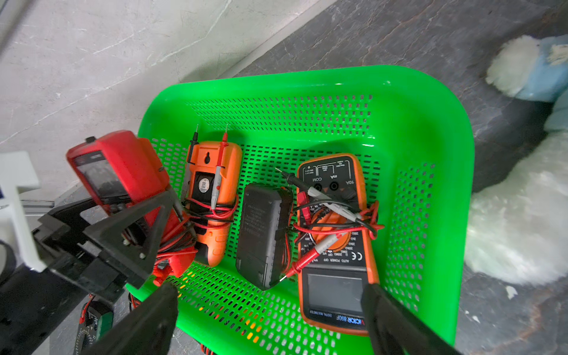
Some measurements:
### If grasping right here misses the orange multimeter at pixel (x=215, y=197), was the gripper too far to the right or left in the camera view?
Right

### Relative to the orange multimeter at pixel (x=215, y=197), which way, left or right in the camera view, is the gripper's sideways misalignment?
Right

